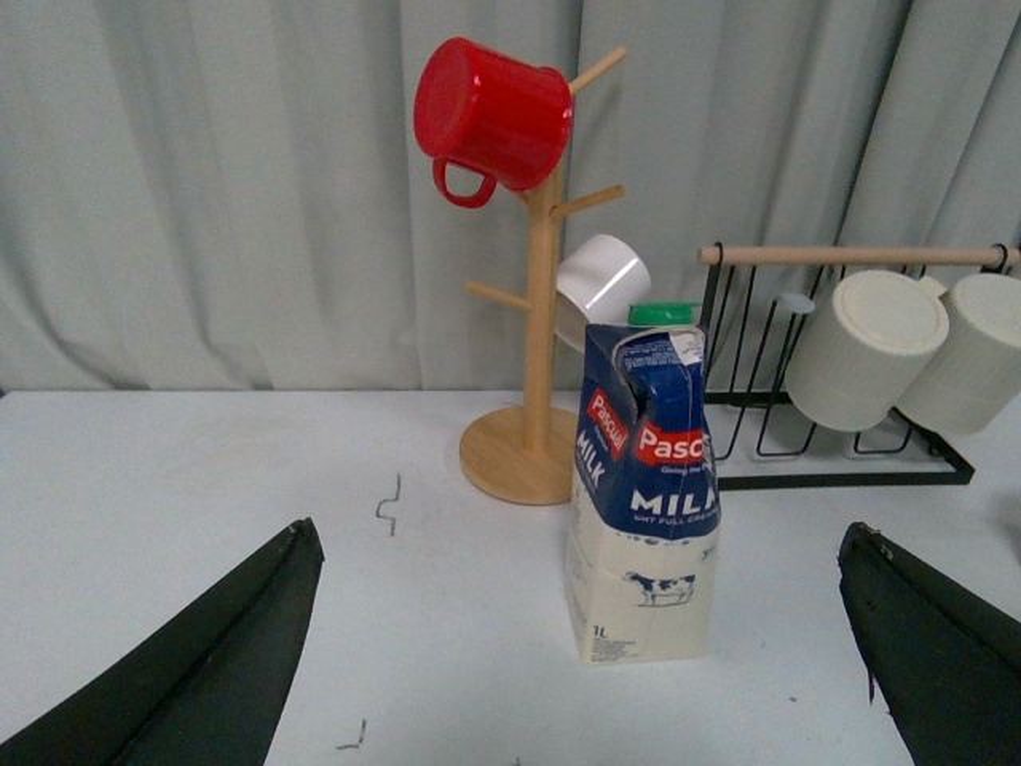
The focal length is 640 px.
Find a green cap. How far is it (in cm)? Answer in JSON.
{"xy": [646, 315], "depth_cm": 29.8}
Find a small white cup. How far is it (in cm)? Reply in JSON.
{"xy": [603, 278], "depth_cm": 46.3}
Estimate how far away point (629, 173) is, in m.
0.482
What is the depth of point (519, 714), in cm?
34.1
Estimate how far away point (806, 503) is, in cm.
49.1
